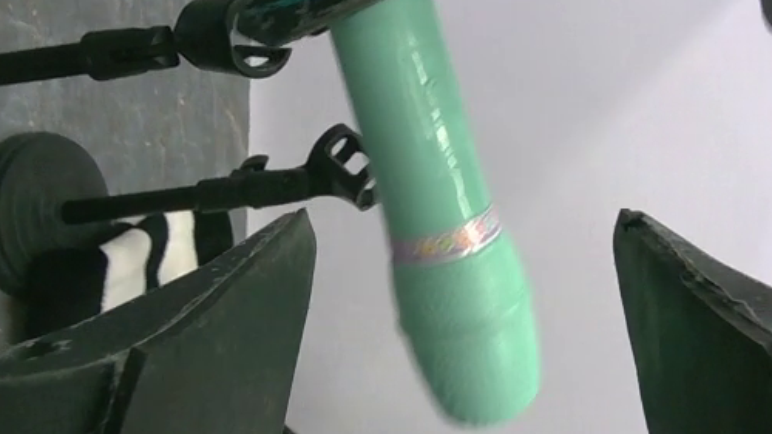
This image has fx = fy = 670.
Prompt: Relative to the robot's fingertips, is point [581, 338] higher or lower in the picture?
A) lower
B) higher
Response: A) lower

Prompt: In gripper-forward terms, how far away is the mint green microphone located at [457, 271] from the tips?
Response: 0.016 m

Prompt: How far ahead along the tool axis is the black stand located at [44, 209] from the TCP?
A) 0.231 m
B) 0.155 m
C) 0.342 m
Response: B) 0.155 m

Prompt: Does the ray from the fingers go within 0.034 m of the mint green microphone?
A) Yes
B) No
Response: B) No

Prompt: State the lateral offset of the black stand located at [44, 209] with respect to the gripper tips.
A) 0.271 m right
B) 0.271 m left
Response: B) 0.271 m left

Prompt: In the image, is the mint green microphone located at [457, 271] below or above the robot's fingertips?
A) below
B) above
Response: A) below

